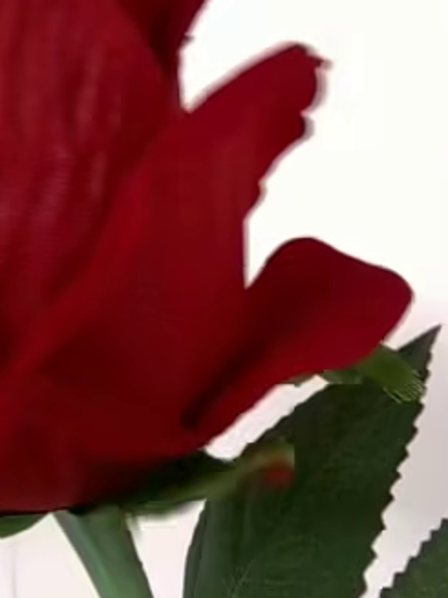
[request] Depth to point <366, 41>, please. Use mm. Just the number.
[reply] 260
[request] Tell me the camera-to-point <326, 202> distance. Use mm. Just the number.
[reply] 271
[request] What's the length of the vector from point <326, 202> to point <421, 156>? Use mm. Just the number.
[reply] 35
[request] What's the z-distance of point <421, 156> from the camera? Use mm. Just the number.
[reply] 262
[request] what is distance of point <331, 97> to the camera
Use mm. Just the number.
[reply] 265
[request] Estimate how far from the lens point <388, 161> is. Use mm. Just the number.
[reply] 264
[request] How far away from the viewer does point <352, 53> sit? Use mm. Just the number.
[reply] 262
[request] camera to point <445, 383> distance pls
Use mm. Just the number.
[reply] 272
